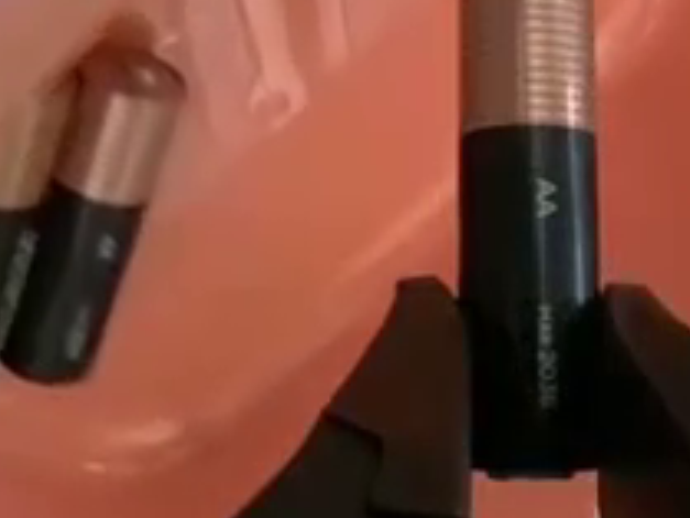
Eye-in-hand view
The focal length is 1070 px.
The range from the camera to the surface at column 338, row 259 is 7.2 in.
The range from the camera to the surface at column 658, row 146 is 6.6 in.
The range from the camera to the surface at column 645, row 239 is 6.5 in.
The range from the camera to the surface at column 173, row 212 is 6.5 in.
The range from the camera to the surface at column 648, row 357 is 3.5 in.
